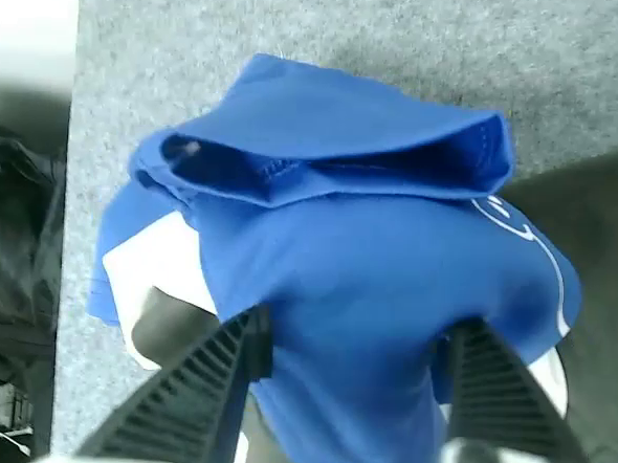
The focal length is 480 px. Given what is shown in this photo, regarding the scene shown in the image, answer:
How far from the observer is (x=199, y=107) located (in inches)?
12.59

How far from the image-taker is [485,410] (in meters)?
0.09

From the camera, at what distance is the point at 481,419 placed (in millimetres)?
89

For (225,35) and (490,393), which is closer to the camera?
(490,393)

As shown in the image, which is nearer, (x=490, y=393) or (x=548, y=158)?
(x=490, y=393)

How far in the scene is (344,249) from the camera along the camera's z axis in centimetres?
13.0

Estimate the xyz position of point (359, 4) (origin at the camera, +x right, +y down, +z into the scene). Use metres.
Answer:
(0.028, -0.127, 0.268)

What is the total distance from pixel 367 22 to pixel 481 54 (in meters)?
0.07

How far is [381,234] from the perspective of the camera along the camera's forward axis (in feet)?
0.42

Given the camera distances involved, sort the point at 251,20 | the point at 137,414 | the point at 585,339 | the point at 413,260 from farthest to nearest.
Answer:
the point at 251,20
the point at 585,339
the point at 413,260
the point at 137,414

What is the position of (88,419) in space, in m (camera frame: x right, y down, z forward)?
(-0.159, 0.136, 0.340)

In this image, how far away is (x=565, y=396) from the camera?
0.21 meters

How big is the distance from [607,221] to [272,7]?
0.722ft

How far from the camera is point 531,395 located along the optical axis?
0.09 metres

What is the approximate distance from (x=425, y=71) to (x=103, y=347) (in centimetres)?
28.6

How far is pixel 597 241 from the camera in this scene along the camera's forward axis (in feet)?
0.69

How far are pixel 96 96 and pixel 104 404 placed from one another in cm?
23.2

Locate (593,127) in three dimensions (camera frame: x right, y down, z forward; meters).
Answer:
(0.127, -0.046, 0.218)

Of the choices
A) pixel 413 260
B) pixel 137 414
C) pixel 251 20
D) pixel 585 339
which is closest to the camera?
pixel 137 414

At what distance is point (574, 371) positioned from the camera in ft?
0.68

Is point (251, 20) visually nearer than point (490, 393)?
No

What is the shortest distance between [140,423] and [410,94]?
0.694 ft

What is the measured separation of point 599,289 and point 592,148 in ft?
0.21
